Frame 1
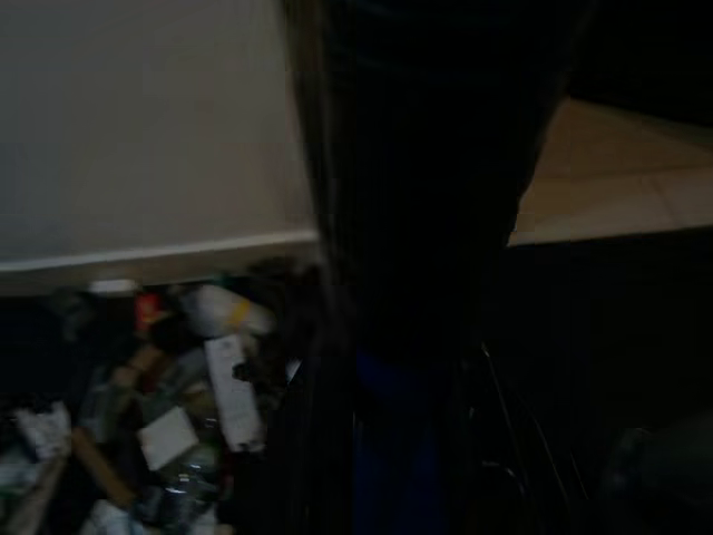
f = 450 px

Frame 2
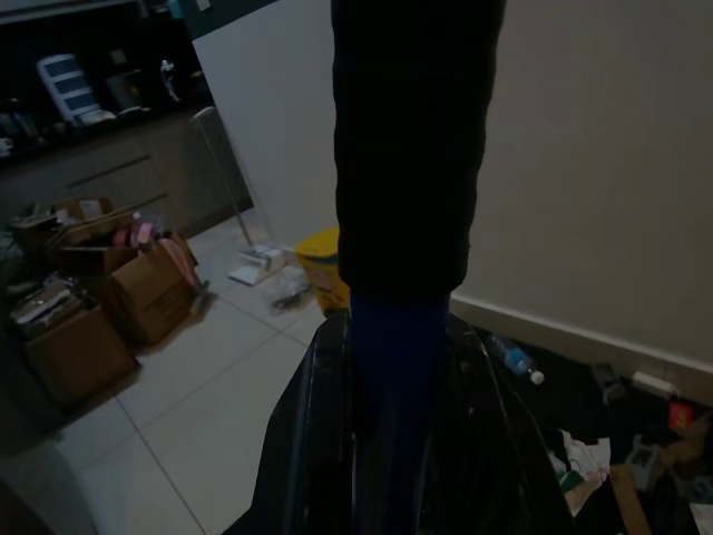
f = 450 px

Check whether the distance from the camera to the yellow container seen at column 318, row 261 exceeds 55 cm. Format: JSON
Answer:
{"estimate": true}
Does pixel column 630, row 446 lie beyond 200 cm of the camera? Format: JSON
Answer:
{"estimate": false}
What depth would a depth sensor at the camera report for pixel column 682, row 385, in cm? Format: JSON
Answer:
{"estimate_cm": 85.4}
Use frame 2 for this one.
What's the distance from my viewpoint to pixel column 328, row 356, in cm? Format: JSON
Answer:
{"estimate_cm": 7.7}
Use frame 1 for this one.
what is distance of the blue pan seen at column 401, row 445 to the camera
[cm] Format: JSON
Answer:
{"estimate_cm": 8.0}
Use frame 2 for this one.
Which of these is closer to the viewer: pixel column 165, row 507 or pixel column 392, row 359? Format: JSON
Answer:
{"estimate": "pixel column 392, row 359"}
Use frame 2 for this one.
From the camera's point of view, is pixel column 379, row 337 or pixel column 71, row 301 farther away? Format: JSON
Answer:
{"estimate": "pixel column 71, row 301"}
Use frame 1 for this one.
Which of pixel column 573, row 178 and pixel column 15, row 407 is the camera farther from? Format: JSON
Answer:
{"estimate": "pixel column 573, row 178"}
